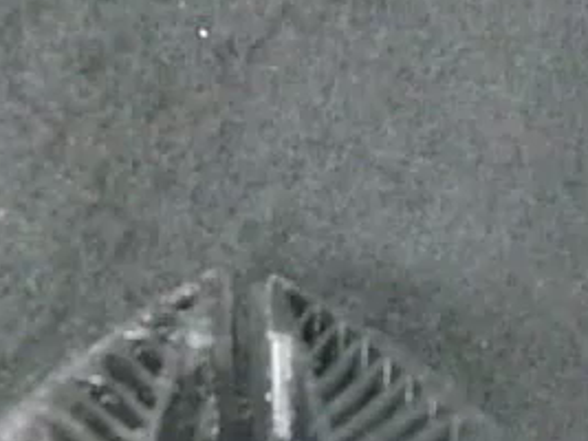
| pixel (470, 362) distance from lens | 143 mm |
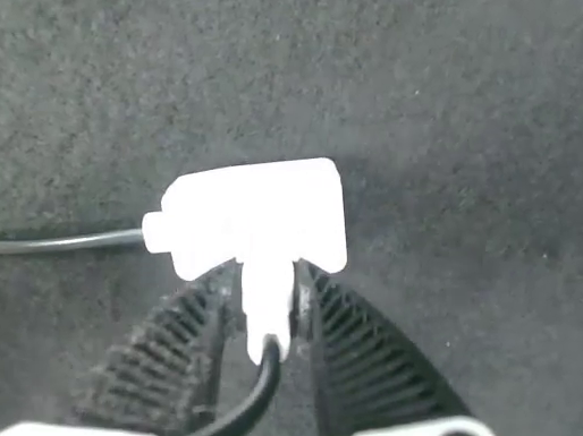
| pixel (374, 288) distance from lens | 163 mm |
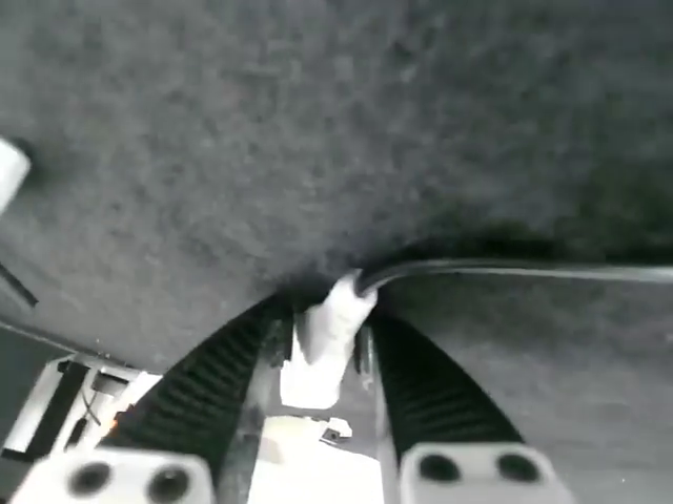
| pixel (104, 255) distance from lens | 124 mm |
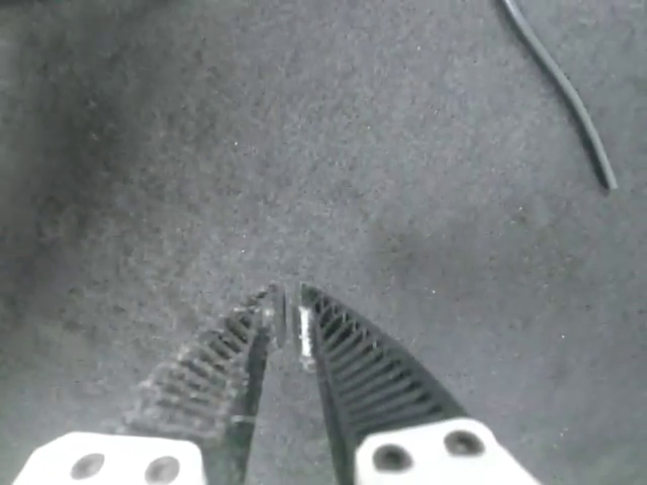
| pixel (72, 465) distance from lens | 71 mm |
